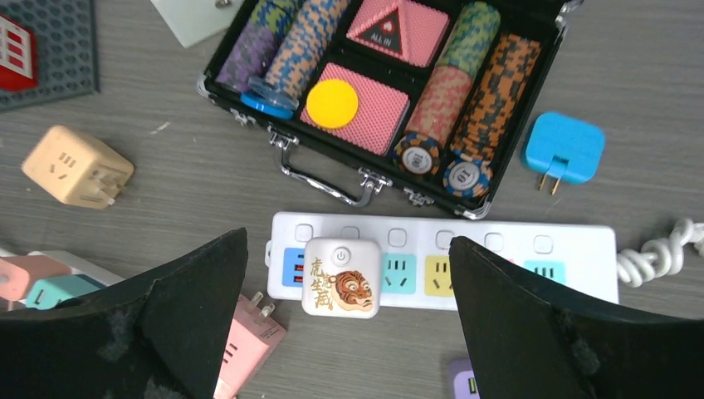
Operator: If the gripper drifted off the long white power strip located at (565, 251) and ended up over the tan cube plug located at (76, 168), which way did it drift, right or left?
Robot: left
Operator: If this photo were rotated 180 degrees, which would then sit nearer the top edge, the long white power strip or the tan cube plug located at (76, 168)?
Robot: the long white power strip
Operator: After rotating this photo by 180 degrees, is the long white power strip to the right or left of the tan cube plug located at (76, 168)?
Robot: left
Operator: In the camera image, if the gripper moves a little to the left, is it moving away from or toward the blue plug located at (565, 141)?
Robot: away from
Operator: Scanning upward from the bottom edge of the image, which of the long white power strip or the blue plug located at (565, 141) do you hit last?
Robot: the blue plug
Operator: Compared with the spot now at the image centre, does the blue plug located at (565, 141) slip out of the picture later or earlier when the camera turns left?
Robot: earlier
